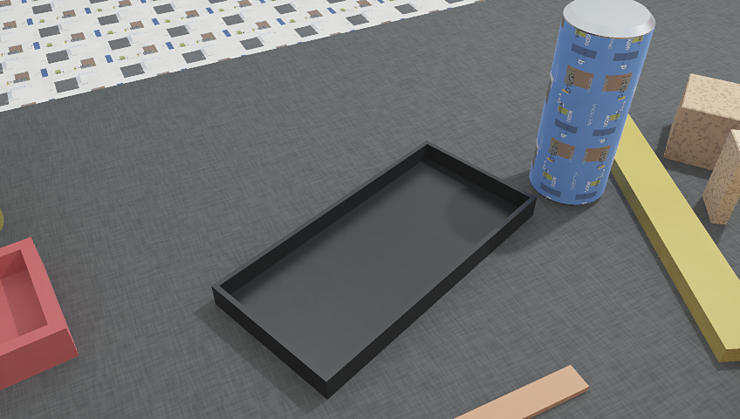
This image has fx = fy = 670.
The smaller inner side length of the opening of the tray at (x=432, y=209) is 8.9 cm.
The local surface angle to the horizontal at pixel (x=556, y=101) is 90 degrees.
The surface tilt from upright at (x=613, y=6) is 90 degrees.
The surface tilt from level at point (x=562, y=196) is 90 degrees.
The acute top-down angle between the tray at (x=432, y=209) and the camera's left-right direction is 47 degrees.
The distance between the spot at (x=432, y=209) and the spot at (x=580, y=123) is 11.2 cm.
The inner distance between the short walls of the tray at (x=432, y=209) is 19.1 cm.
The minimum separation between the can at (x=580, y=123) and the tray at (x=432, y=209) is 1.7 cm.
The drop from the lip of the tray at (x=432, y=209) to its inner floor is 1.3 cm.
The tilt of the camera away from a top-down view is 48 degrees.
